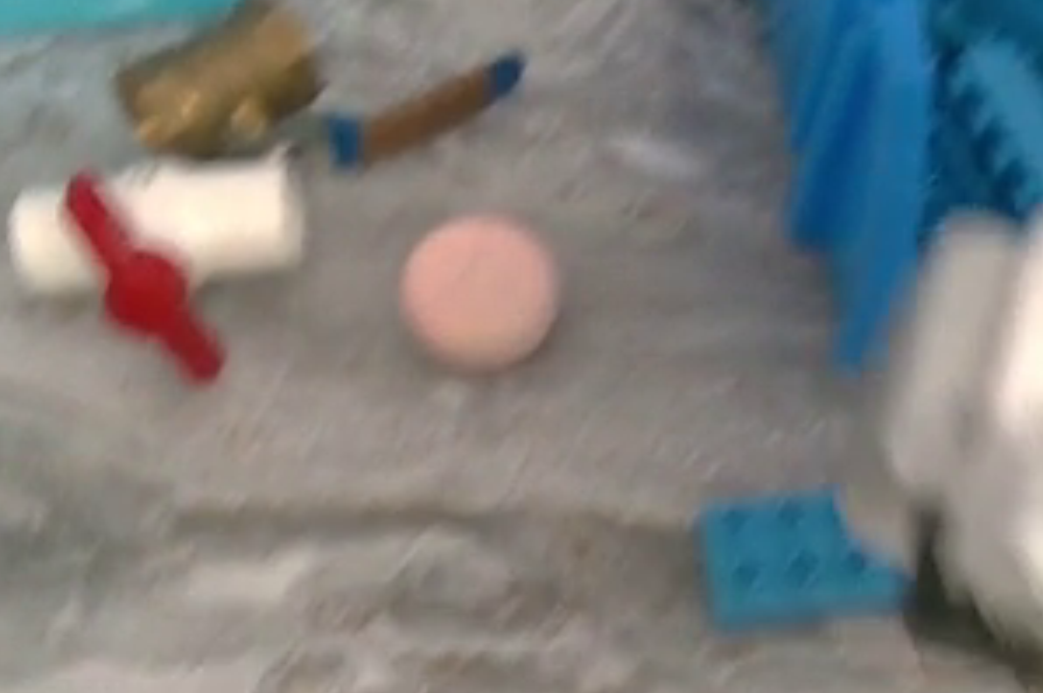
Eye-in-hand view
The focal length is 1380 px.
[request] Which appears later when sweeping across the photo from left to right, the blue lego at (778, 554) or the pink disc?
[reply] the blue lego
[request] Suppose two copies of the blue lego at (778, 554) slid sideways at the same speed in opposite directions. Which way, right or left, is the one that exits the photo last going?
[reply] left
